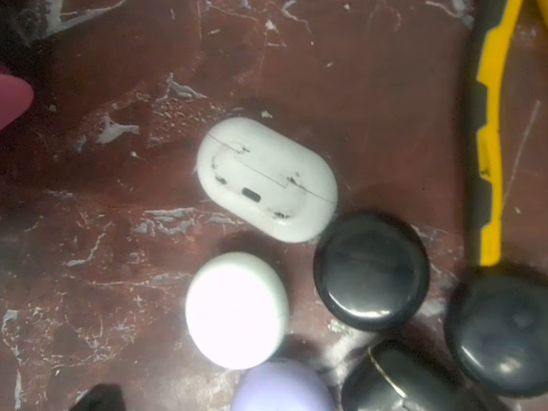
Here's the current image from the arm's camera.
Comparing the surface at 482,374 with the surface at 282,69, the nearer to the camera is the surface at 482,374.
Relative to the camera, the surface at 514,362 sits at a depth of 15 cm.
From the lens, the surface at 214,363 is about 21 cm away.
